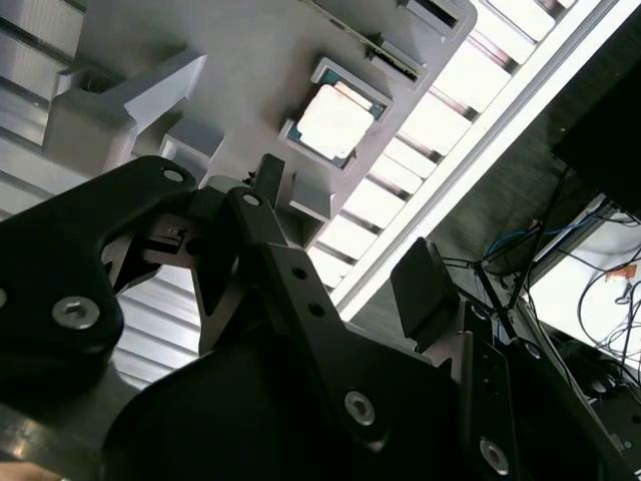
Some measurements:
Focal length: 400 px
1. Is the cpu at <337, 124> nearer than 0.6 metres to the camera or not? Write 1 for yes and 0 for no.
1
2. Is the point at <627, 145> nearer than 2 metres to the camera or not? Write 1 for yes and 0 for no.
1
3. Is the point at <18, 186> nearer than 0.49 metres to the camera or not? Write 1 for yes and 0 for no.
1
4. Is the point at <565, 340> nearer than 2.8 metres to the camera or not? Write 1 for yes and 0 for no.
1
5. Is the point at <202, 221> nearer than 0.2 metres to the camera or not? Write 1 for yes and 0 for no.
1
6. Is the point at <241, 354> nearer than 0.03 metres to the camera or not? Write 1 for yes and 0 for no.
0
